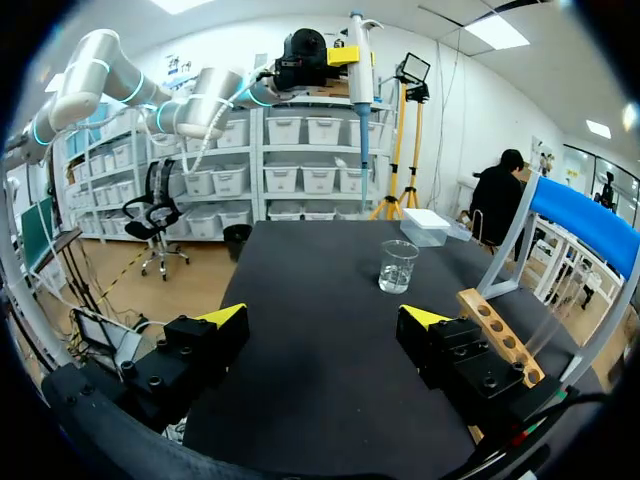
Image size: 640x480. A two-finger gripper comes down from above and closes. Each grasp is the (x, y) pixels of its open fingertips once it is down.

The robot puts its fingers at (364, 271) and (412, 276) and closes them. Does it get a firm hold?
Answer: No

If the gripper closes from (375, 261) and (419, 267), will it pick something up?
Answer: Yes

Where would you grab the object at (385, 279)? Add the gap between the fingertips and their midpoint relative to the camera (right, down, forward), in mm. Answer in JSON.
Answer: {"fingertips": [[373, 258], [419, 269]], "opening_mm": 88, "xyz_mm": [131, 54, 364]}

